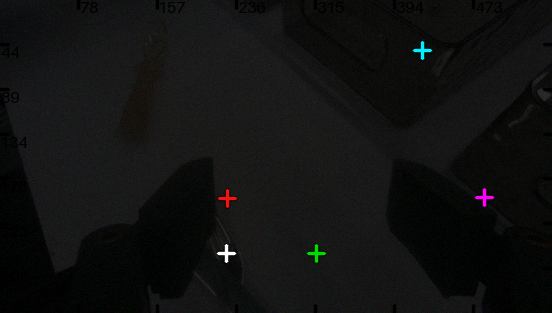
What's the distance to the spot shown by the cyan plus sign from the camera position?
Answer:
Approximately 15.2 centimeters
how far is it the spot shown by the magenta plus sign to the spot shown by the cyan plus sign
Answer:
Approximately 10.0 centimeters
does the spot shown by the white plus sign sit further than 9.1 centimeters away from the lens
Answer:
Yes
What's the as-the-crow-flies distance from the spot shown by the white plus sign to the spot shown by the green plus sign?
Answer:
Approximately 5.5 centimeters
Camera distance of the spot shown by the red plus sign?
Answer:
Approximately 19.2 centimeters
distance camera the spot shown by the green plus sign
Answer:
Approximately 17.1 centimeters
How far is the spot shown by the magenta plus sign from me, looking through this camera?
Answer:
Approximately 17.6 centimeters
